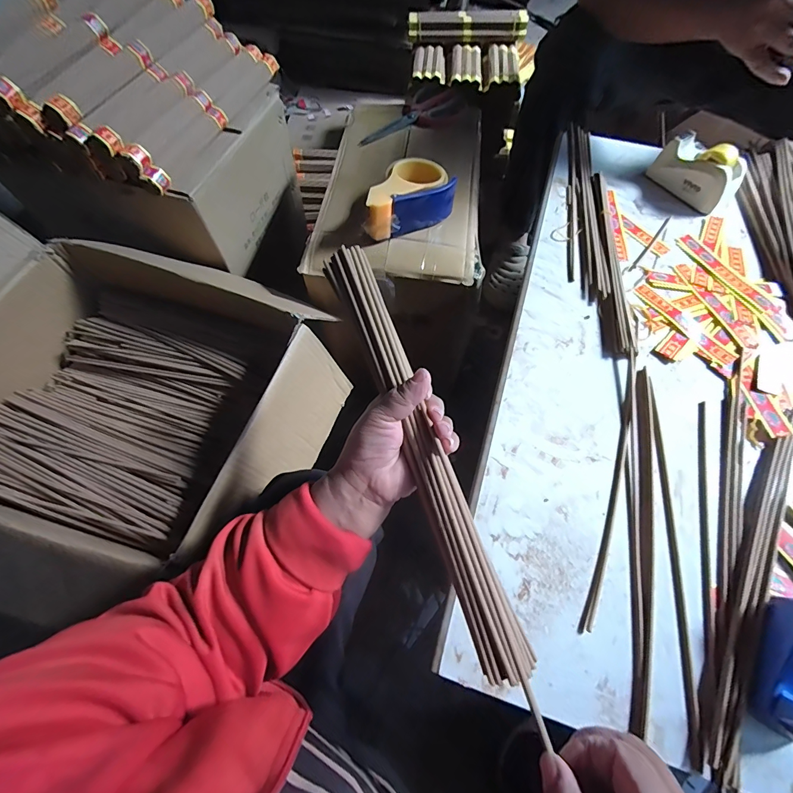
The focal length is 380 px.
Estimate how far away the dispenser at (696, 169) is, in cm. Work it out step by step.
Edges: (665, 145), (734, 194)
True size: about 12.3 cm
Size in the image = sqrt((734 - 665)^2 + (194 - 145)^2) = 85 px
Depth = focal length * true size / size in the image = 380 * 12.3 / 85 = 55.0 cm
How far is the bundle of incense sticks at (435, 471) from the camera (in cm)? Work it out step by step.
Edges: (335, 252), (517, 685)
True size: about 37.4 cm
Size in the image = sqrt((517 - 335)^2 + (685 - 252)^2) = 470 px
Depth = focal length * true size / size in the image = 380 * 37.4 / 470 = 30.2 cm
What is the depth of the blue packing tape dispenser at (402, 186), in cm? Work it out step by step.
Edges: (366, 198), (454, 198)
True size: about 13.5 cm
Size in the image = 454 - 366 = 88 px
Depth = focal length * true size / size in the image = 380 * 13.5 / 88 = 58.3 cm
